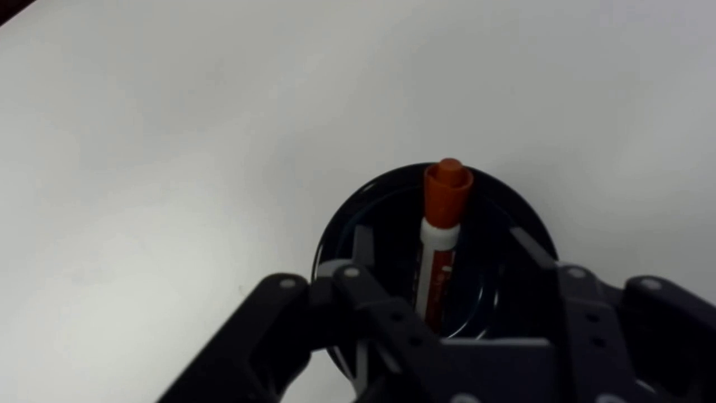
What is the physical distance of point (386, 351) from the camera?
0.280 ft

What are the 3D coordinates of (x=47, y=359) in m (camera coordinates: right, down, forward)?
(-0.198, 0.099, 0.260)

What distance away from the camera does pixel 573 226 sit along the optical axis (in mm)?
262

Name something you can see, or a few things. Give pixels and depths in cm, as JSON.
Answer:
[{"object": "marker", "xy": [444, 204], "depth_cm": 17.2}]

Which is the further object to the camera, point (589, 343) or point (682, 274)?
point (682, 274)

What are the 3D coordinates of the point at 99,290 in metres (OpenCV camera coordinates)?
(-0.169, 0.056, 0.266)

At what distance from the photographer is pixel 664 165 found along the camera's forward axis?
267mm

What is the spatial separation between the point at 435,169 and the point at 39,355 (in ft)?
0.901

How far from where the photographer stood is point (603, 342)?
8.7cm

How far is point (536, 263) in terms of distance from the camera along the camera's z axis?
13.6 centimetres

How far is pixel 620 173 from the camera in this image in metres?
0.267

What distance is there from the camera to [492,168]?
0.270 meters

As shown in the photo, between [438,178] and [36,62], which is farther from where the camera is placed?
[36,62]

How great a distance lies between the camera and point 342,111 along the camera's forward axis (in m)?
0.279

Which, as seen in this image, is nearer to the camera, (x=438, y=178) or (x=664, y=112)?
(x=438, y=178)

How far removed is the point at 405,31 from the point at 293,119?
0.100 metres

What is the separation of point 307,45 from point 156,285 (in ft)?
0.625

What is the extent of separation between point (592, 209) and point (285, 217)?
0.199 meters
